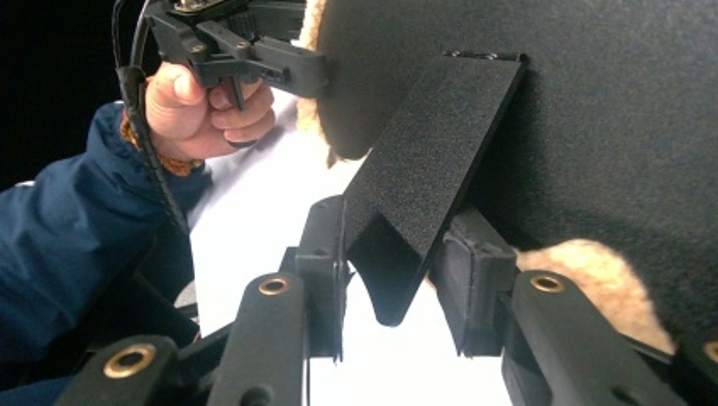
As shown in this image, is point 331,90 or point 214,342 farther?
point 331,90

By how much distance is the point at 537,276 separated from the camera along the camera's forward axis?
71 millimetres

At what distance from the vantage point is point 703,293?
7.0 centimetres

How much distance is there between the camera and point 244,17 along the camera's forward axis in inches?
10.27

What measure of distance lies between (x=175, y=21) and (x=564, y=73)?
0.781ft

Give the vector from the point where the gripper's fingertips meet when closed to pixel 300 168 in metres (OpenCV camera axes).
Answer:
(-0.049, -0.031, 0.146)

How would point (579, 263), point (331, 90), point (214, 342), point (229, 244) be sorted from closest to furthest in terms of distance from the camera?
point (214, 342) < point (579, 263) < point (331, 90) < point (229, 244)

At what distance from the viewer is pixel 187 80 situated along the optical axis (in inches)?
9.17

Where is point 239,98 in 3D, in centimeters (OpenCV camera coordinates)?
(-8.0, -7.0, 24.9)

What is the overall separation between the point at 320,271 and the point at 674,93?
0.273ft

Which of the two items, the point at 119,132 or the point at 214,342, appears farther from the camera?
the point at 119,132

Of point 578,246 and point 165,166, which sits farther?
point 165,166

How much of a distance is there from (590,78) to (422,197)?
5.0 centimetres

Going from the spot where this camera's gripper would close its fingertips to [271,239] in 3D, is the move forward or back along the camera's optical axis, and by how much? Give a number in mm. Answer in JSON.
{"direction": "forward", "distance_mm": 124}

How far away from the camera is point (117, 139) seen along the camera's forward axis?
1.026ft

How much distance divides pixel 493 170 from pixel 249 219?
201 mm

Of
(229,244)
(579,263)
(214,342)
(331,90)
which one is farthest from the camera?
(229,244)

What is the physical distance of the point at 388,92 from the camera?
0.593ft

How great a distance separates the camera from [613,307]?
0.259ft

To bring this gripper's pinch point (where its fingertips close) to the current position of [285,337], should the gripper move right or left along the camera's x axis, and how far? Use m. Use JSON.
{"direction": "left", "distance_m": 0.020}

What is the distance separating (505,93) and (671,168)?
0.040m

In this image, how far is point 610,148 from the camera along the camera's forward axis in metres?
0.085

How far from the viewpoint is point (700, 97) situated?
0.075 meters

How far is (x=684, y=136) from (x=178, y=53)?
0.818 ft

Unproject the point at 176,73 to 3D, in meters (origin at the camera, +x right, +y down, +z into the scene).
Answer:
(-0.117, -0.084, 0.237)

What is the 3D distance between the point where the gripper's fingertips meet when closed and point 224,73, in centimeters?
15.8

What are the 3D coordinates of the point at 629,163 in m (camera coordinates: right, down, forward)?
(0.061, -0.009, 0.082)
